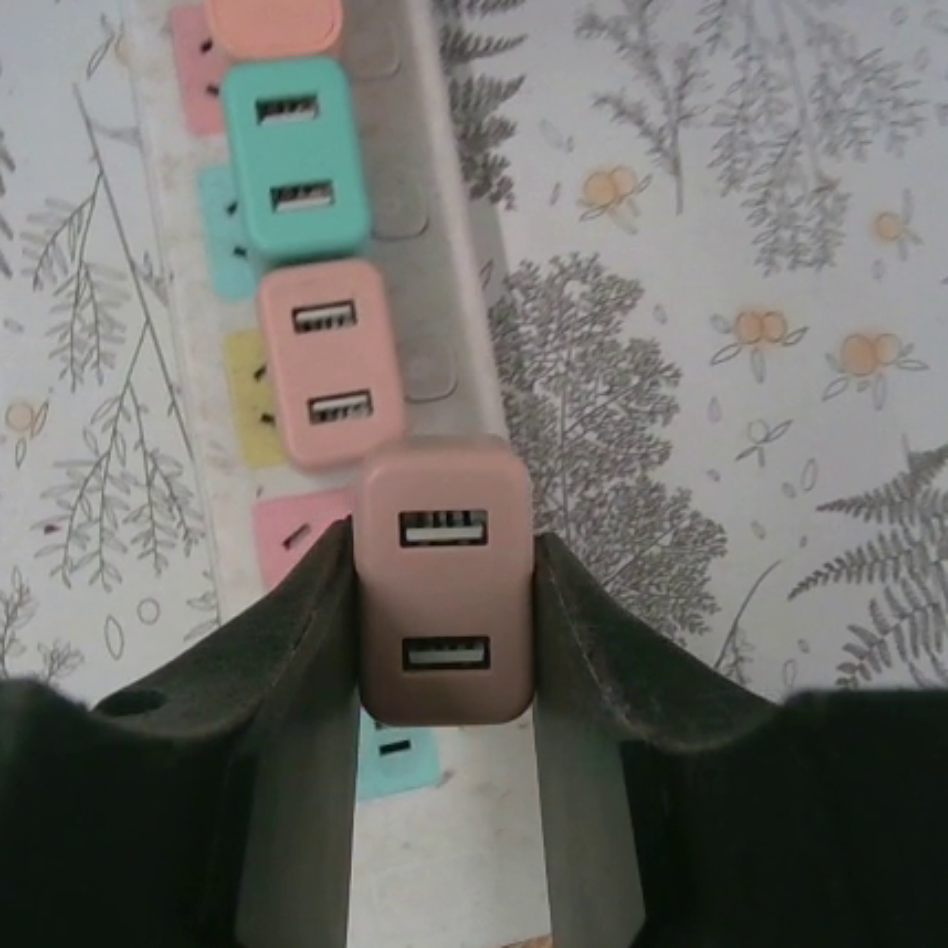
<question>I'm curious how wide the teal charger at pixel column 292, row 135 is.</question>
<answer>Around 2.5 cm, I'd say.</answer>
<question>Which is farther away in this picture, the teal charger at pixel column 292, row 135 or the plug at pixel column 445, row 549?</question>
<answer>the teal charger</answer>
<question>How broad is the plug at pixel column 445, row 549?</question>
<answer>Something like 2.4 cm.</answer>
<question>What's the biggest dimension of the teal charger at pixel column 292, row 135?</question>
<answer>Roughly 4.1 cm at its longest.</answer>
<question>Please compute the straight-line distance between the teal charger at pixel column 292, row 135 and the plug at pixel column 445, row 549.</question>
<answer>Somewhere around 9.6 cm.</answer>
